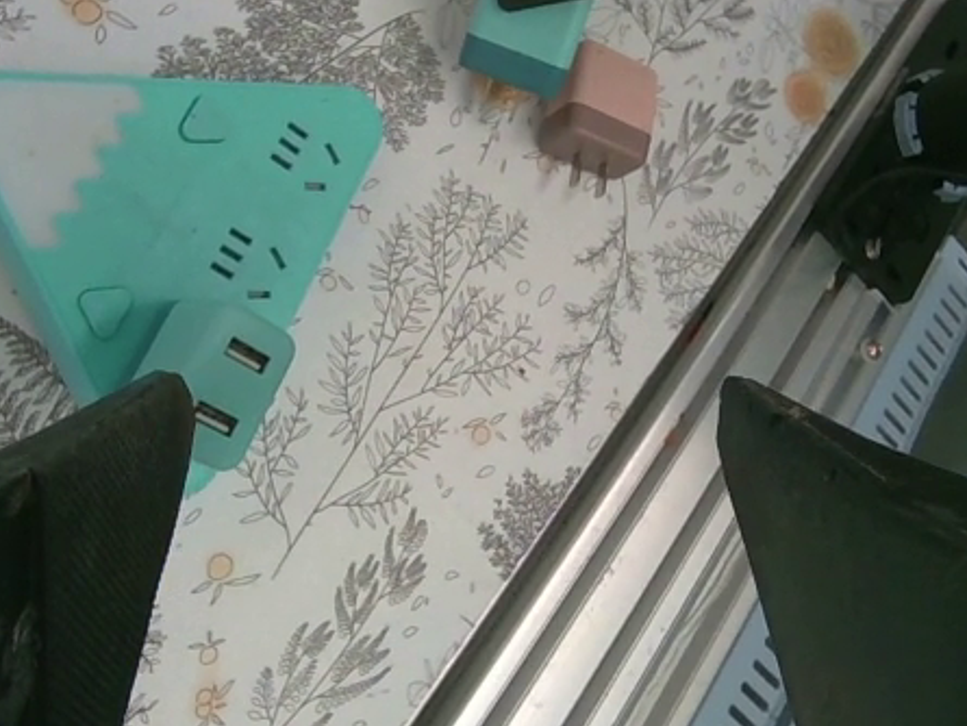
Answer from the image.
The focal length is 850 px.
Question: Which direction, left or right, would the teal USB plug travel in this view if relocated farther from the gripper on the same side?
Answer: Left

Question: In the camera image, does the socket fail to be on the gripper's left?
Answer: No

